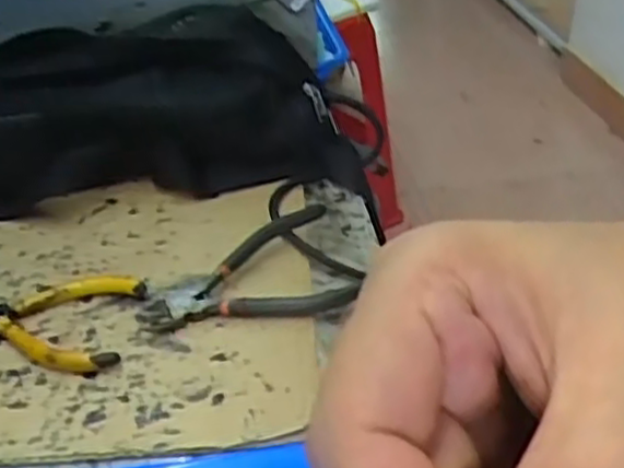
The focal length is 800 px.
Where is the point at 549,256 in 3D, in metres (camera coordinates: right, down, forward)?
(0.047, 0.004, 0.158)

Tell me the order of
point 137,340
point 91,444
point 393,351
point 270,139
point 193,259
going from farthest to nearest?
point 270,139, point 193,259, point 137,340, point 91,444, point 393,351

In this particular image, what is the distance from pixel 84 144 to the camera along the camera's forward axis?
0.525m

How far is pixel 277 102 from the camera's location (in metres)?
0.518

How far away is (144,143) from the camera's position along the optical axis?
1.729ft

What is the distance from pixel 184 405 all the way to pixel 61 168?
0.719 ft

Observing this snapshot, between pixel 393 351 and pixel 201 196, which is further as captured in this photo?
pixel 201 196

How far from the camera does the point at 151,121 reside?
0.521 metres

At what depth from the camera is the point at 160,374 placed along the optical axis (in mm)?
403

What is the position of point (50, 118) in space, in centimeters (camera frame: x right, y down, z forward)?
(-17.2, -7.6, 52.1)

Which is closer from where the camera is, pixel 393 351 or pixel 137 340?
pixel 393 351

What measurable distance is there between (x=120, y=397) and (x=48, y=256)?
0.448ft

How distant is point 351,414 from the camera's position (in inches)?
5.41

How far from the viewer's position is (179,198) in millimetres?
533

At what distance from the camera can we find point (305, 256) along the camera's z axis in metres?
0.475

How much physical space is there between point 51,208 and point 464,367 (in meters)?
0.434

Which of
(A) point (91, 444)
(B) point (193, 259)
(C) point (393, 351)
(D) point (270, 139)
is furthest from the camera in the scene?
(D) point (270, 139)

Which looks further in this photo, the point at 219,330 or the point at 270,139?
the point at 270,139

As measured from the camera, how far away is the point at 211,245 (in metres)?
0.500

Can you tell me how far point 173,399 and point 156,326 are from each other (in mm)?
54

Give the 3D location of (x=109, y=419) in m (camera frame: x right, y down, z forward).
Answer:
(-0.097, 0.089, 0.381)

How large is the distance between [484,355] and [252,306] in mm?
291

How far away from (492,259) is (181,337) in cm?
29.1
